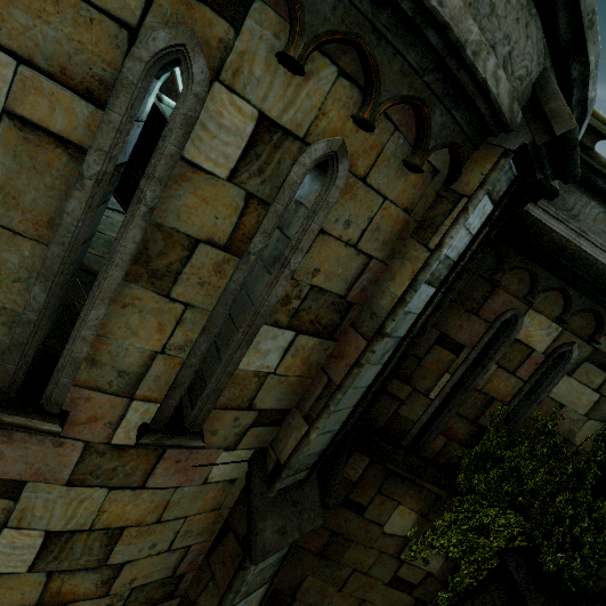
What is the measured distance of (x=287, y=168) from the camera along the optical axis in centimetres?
231

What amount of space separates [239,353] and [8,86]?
2.04 m

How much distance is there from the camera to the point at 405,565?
5936 mm

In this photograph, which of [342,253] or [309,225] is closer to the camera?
[309,225]

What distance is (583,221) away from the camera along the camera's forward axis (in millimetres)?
4282

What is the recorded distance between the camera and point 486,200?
301cm

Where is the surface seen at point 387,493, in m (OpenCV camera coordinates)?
(1.30, 2.87, 5.63)

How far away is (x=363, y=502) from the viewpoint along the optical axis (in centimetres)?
565

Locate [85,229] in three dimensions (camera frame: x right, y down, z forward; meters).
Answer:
(-1.26, -0.43, 2.17)

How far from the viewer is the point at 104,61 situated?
6.06ft

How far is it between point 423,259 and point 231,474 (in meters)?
2.80

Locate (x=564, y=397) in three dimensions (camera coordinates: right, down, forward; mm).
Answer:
(3769, 1350, 5152)

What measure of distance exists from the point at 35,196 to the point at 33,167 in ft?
0.52

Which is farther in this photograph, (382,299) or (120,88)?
(382,299)

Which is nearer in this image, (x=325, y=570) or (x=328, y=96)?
(x=328, y=96)

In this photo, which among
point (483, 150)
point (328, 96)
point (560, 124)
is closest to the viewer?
point (328, 96)

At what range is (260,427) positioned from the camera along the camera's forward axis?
11.9 ft

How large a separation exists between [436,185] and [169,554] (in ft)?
14.3

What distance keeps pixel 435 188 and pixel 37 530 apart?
418 centimetres

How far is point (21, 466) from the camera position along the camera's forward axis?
276cm

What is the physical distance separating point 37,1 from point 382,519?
22.0 feet

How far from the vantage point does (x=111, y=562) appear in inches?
136

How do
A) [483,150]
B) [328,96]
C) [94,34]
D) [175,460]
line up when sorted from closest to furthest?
[94,34] → [328,96] → [483,150] → [175,460]
